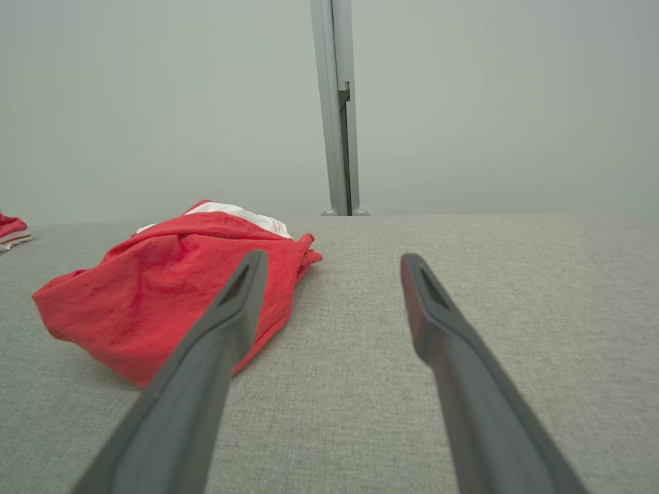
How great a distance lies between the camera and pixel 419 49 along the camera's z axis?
0.56 meters

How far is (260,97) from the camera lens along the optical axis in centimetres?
65.2

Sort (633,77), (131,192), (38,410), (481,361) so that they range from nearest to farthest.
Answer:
(481,361)
(38,410)
(633,77)
(131,192)

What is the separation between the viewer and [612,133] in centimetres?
57.1

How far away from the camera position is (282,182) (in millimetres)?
734

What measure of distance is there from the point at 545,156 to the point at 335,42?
0.44 metres

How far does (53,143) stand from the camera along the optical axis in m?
0.79

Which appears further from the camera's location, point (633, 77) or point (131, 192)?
point (131, 192)

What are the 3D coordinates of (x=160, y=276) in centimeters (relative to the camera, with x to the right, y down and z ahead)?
(-10.7, 1.9, 21.5)

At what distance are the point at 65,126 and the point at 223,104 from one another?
399 mm

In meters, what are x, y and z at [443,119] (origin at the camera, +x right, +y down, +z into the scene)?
(0.212, -0.238, 0.615)

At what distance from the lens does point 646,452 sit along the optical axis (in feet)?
0.52

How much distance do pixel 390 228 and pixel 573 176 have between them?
0.47 m

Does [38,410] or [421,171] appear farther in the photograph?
[421,171]

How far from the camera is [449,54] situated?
0.56m

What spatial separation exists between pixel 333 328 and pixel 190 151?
632 millimetres

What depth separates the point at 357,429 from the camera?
18.7 centimetres
